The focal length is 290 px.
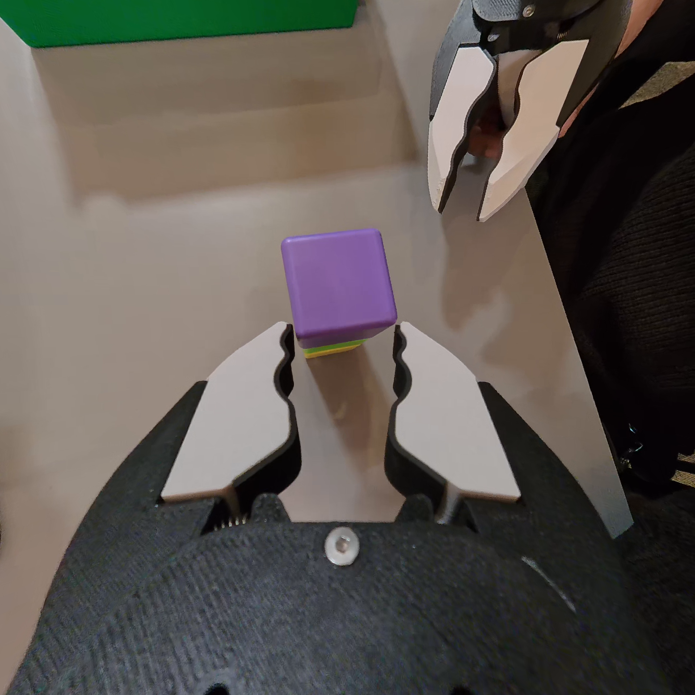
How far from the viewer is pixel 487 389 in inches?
3.51

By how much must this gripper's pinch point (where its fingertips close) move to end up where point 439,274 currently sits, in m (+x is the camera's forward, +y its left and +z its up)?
(0.115, -0.083, 0.056)

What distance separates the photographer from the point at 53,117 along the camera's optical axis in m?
0.226

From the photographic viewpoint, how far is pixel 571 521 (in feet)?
0.188

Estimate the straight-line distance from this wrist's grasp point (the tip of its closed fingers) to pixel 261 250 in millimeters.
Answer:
137

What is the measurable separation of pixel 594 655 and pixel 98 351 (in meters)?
0.282

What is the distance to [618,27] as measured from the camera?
5.78 inches

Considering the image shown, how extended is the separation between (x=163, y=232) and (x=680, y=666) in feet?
1.519

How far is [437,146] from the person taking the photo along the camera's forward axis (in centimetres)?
18.9

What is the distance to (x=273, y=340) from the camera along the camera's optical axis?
0.112 metres

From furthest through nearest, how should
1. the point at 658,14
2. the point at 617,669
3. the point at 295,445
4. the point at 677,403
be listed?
the point at 677,403 → the point at 658,14 → the point at 295,445 → the point at 617,669

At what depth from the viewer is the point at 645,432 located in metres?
0.320

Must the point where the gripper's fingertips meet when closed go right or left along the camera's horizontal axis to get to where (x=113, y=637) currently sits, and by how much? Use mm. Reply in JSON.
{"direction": "left", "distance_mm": 31}

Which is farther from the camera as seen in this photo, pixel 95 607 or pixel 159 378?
pixel 159 378

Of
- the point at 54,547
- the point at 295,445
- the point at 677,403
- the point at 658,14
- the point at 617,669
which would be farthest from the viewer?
the point at 677,403

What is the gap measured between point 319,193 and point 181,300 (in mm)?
145

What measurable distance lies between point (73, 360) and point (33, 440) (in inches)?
2.34

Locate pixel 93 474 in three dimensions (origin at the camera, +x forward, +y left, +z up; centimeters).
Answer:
(20.7, 18.0, -9.0)

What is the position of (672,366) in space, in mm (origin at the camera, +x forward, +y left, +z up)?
(255, -284, -17)

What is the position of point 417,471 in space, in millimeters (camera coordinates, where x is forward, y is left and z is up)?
(68, -16, -29)

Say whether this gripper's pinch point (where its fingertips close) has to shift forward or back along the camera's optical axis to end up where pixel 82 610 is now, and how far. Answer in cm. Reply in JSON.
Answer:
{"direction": "back", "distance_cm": 9.8}

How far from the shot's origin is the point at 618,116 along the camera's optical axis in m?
0.297

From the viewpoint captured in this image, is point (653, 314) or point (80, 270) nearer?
point (80, 270)

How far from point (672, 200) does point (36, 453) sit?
519 mm

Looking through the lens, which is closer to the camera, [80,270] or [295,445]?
[295,445]

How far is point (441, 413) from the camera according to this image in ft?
0.264

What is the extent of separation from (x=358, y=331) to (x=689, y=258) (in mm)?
299
